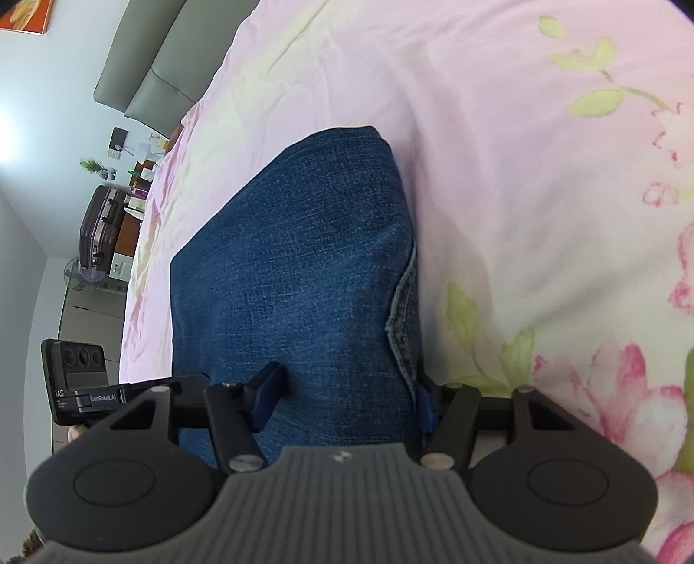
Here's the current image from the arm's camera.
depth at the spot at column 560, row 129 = 9.7 cm
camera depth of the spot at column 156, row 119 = 103.0 cm
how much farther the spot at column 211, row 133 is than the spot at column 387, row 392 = 37.9 cm
